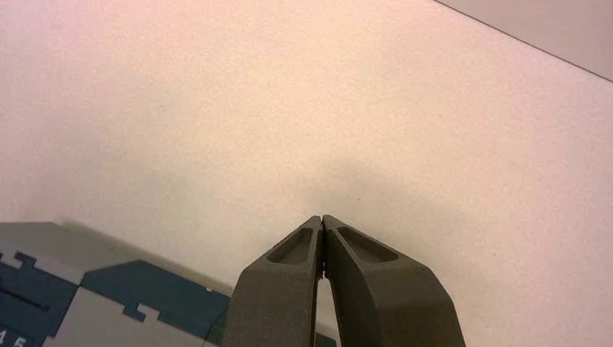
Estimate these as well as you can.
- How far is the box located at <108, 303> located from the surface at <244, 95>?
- Around 8.6 in.
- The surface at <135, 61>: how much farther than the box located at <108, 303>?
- by 4.7 in
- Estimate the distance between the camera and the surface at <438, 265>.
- Its depth is about 11.4 in.
